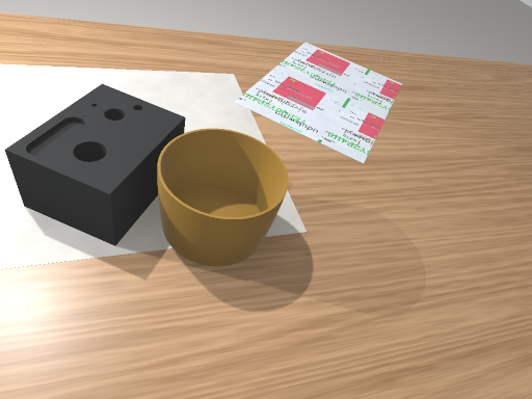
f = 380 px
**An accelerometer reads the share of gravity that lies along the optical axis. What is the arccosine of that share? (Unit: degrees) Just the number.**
45

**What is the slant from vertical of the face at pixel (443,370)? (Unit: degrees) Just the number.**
90

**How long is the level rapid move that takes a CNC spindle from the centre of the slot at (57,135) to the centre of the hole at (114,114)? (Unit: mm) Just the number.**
59

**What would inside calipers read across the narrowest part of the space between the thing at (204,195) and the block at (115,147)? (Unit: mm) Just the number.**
10

